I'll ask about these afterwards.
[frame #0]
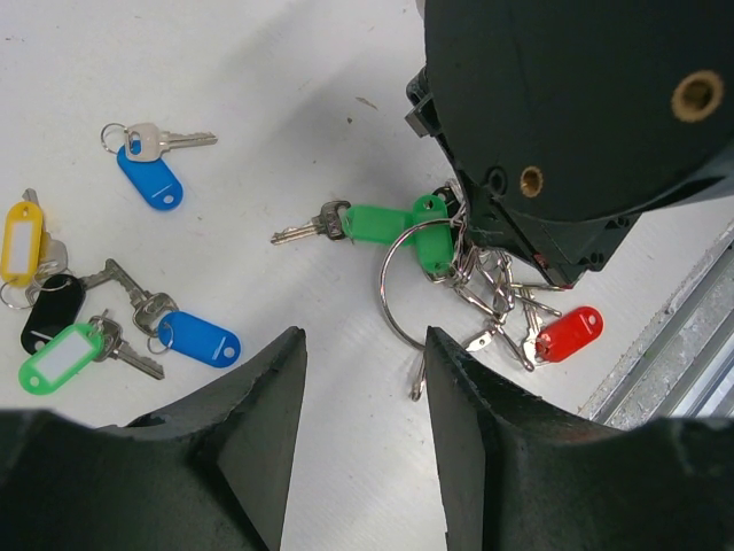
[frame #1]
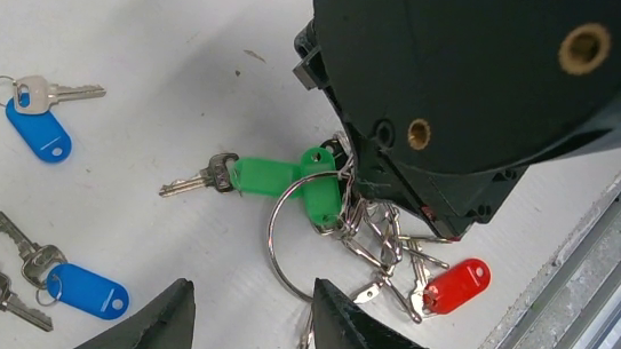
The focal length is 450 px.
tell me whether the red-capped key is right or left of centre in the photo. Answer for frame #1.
Right.
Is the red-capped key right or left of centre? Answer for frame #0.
Right.
